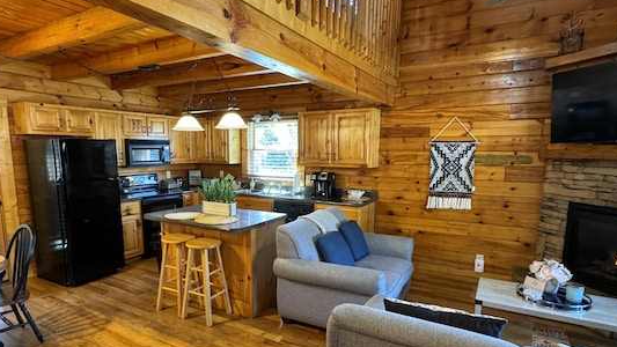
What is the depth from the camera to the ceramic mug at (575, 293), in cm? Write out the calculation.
Edges: (575, 283), (575, 304)
Actual size across the view ≈ 15.9 cm
Apparent size = 304 − 283 = 21 px
Focal length ≈ 350 px
Distance from the camera = focal length × actual size ÷ apparent size = 350 × 15.9 ÷ 21 = 265.0 cm
